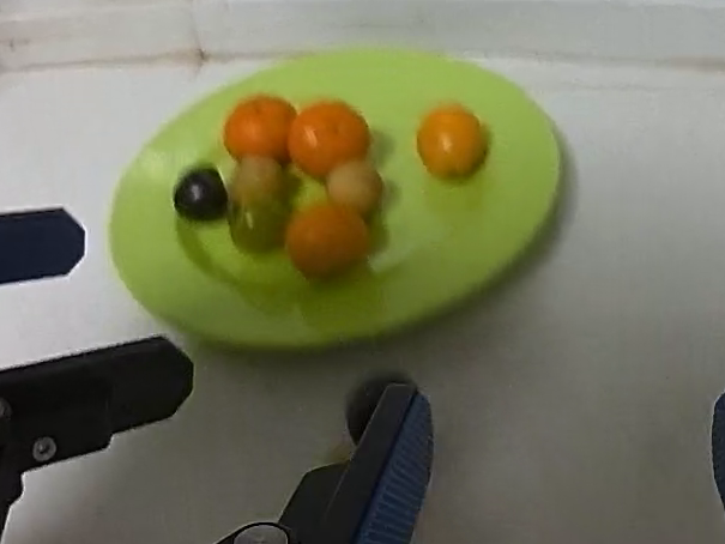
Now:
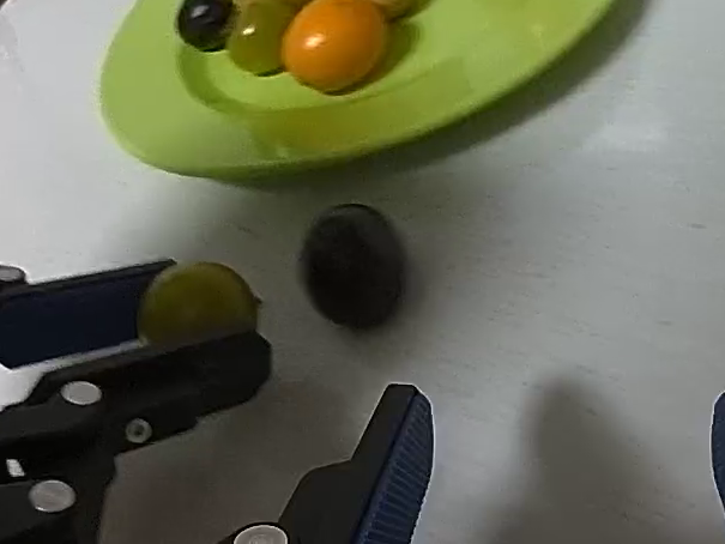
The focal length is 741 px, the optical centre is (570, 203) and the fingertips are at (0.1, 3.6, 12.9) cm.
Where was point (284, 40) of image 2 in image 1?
[284, 236]
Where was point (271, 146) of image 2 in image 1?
[258, 318]
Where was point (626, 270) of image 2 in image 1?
[557, 432]
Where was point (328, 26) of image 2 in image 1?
[320, 227]
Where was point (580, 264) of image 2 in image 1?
[522, 428]
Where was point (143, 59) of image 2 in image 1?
[144, 226]
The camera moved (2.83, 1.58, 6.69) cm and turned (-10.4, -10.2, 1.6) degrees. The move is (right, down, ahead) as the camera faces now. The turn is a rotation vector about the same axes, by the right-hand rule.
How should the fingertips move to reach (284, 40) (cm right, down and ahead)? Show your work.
In image 1: (284, 236)
Lens distortion: significant, but it mostly cancels in the depth
Corrected for the turn = (284, 236) rotated by (10.4, 10.2, -1.6) degrees = (425, 108)
Disparity in x = 425 - 284 = 141 px
Pixels from centre = 425 - 570 = -145 px
Depth = (focal length · move right - pixels from centre · move ahead) / disparity = (741 · 2.83 - (-145) · 6.69) / 141 = (2097.03 - (-970.05)) / 141 = 3067.08 / 141 = 21.8 cm
Right of the camera ≈ -9.1 cm
Down from the camera ≈ -5.2 cm
Offset = (right, down, depth) - fingertips = (-9.1, -5.2, 21.8) - (0.1, 3.6, 12.9) = (-9.2, -8.8, 8.9) cm
Would the fingertips close on that exact spot? no
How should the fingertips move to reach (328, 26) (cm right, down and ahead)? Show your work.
In image 1: (320, 227)
Lens distortion: significant, but it mostly cancels in the depth
Corrected for the turn = (320, 227) rotated by (10.4, 10.2, -1.6) degrees = (458, 98)
Disparity in x = 458 - 328 = 130 px
Pixels from centre = 458 - 570 = -112 px
Depth = (focal length · move right - pixels from centre · move ahead) / disparity = (741 · 2.83 - (-112) · 6.69) / 130 = (2097.03 - (-749.28)) / 130 = 2846.31 / 130 = 21.9 cm
Right of the camera ≈ -7.6 cm
Down from the camera ≈ -5.5 cm
Offset = (right, down, depth) - fingertips = (-7.6, -5.5, 21.9) - (0.1, 3.6, 12.9) = (-7.7, -9.1, 9.0) cm
Would the fingertips close on that exact spot? no
